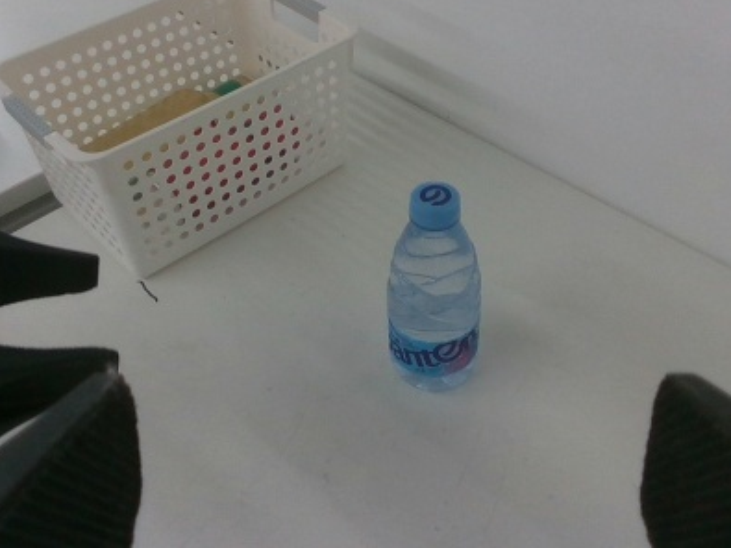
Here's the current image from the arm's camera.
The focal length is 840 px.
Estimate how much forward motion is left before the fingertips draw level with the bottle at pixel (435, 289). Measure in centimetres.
37.9 centimetres.
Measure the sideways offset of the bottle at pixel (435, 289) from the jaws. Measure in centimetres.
4.7 centimetres to the right.
